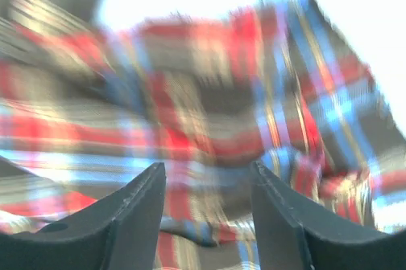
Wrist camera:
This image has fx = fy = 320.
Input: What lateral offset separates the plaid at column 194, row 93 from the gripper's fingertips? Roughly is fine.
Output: The lateral offset of the plaid at column 194, row 93 from the gripper fingertips is 1 centimeter to the left.
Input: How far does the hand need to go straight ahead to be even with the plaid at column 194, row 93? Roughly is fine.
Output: The fingertips would draw even with the plaid at column 194, row 93 after a forward move of 10 centimeters.
